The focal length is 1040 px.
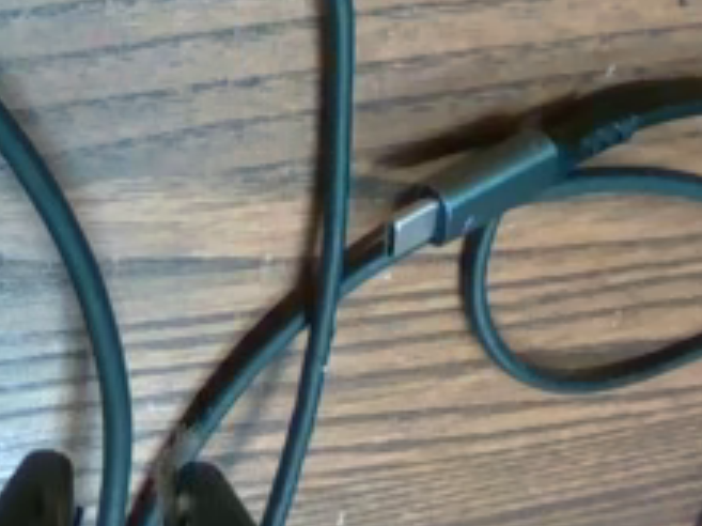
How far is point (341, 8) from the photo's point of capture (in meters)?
0.141

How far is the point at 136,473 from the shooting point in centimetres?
16.5

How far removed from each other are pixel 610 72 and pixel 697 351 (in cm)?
6.3

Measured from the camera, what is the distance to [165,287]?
0.499 feet

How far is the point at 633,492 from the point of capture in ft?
0.732

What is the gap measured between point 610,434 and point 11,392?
0.116 meters

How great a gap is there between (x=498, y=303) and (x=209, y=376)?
0.051 metres

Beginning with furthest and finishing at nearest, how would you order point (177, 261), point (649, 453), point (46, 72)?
point (649, 453), point (177, 261), point (46, 72)

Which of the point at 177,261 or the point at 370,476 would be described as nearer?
the point at 177,261

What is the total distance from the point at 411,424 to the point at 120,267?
0.064 m

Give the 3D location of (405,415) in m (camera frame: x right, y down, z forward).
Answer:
(0.008, 0.025, 0.186)

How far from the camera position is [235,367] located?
165 millimetres

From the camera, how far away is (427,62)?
156 mm

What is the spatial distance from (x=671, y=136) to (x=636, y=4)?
0.085 ft

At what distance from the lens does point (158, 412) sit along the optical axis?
16.2 centimetres

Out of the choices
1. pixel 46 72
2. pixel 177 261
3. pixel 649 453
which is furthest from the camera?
pixel 649 453

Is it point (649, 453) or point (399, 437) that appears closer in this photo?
point (399, 437)

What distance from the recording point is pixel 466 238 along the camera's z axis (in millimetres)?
175

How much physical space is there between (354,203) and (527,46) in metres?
0.035

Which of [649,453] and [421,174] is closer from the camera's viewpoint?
[421,174]

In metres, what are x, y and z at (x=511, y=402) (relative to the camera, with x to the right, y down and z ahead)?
(0.027, 0.024, 0.196)

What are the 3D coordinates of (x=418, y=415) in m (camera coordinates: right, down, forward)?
(0.010, 0.025, 0.187)

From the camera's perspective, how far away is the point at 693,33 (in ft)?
0.579
